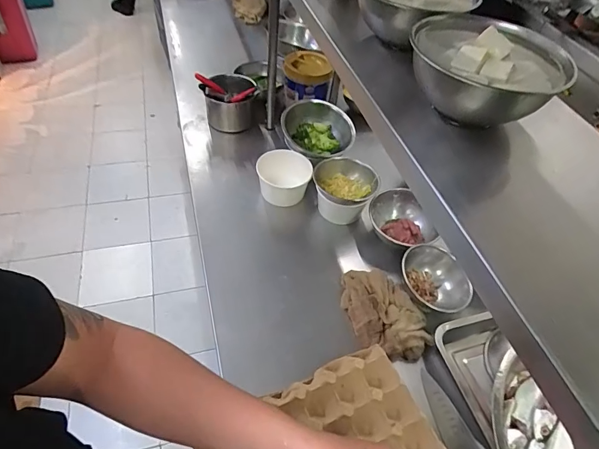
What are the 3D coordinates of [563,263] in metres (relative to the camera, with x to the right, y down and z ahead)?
(0.428, 0.063, 0.650)

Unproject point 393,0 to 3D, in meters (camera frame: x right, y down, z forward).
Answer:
(0.122, -0.292, 0.520)

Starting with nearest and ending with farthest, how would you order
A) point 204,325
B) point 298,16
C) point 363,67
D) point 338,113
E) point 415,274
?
point 363,67 < point 415,274 < point 338,113 < point 298,16 < point 204,325

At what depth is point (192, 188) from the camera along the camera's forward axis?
1.070 m

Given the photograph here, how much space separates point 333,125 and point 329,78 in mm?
147

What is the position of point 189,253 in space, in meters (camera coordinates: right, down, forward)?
(-0.530, 0.141, 1.934)

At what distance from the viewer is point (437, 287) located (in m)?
0.866

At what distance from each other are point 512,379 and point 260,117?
0.919 metres

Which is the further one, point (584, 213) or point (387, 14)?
point (584, 213)

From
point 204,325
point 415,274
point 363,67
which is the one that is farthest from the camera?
point 204,325

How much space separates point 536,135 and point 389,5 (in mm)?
260

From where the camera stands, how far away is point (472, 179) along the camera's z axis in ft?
1.713

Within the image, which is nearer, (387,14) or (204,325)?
(387,14)

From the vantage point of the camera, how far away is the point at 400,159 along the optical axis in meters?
1.131

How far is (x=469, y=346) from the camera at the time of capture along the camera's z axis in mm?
787

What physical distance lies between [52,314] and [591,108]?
2.353 m

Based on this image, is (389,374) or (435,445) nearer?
(435,445)

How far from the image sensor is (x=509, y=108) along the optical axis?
40.5cm

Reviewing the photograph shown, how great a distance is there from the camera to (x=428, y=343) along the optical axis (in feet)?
2.496

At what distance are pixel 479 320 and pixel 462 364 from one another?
0.092 m

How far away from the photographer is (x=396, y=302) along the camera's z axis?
813mm

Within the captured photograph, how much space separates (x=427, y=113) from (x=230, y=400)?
398 mm

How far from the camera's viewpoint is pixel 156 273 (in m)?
1.881
